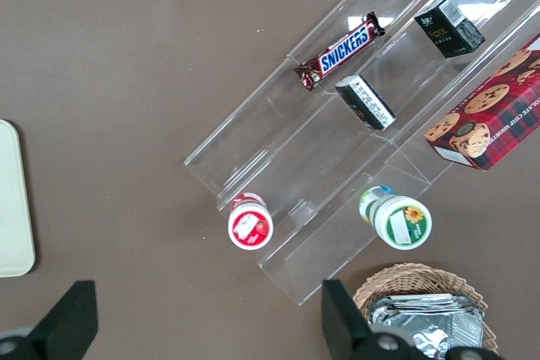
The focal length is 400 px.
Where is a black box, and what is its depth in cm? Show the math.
Pixel: (455, 35)
Edges: (432, 7), (468, 52)
Size in the image = √((468 - 432)² + (52 - 7)²) = 58 px
Real size ≈ 6.8 cm
Depth = focal length · real size / size in the image = 400 · 6.8 / 58 = 46.9 cm
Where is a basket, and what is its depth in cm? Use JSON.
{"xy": [402, 279], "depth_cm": 62.4}
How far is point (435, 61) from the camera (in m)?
0.599
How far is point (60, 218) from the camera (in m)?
0.641
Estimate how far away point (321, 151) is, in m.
0.622
